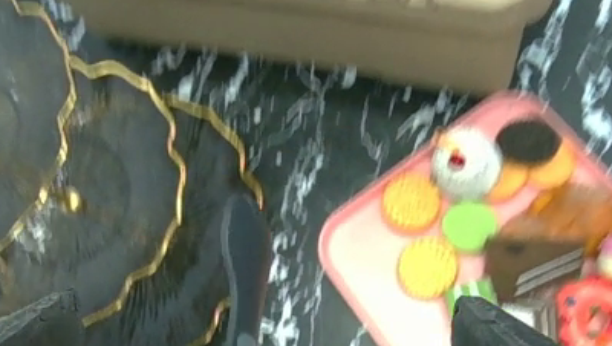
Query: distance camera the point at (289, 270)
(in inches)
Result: 22.0 inches
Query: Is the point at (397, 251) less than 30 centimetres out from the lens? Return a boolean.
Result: false
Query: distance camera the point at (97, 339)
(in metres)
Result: 0.543 metres
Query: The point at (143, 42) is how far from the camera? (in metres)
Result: 0.666 metres
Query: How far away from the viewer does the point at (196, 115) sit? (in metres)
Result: 0.605 metres
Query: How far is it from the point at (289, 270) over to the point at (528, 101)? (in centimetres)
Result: 24.3 centimetres
